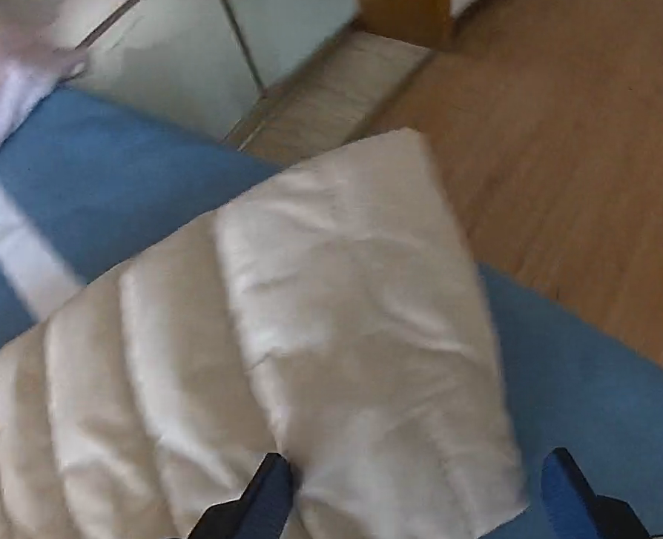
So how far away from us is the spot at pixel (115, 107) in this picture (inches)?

8.8 in

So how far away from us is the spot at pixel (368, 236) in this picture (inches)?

5.3 in

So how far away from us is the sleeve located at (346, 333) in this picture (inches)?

4.9 in

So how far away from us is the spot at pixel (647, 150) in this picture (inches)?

31.9 in

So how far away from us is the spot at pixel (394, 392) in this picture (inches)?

4.5 in

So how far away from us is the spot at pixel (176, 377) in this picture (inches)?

5.1 in

